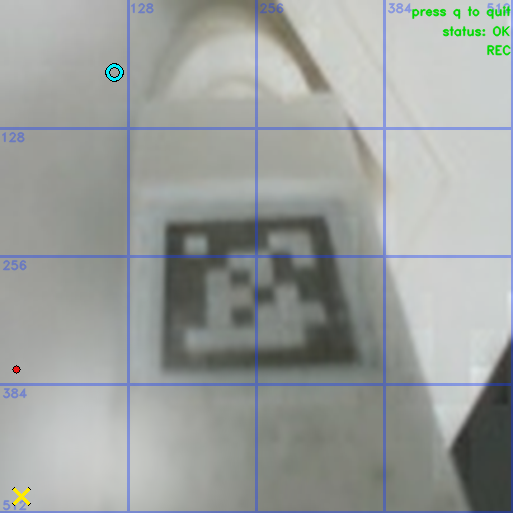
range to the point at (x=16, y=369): 6.1 inches
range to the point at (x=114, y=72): 5.8 inches
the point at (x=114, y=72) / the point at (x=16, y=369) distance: 1.7 inches
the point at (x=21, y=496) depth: 6.3 inches
